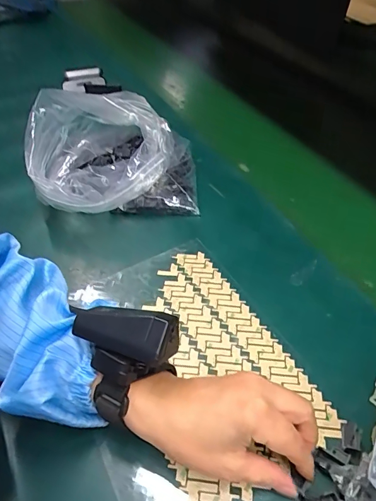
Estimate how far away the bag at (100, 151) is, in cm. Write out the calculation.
Edges: (23, 151), (190, 151)
Physical span ≈ 20.9 cm
Span in pixels = 190 - 23 = 167 px
Focal length ≈ 390 px
Depth = focal length × physical span / span in pixels = 390 × 20.9 / 167 = 48.8 cm
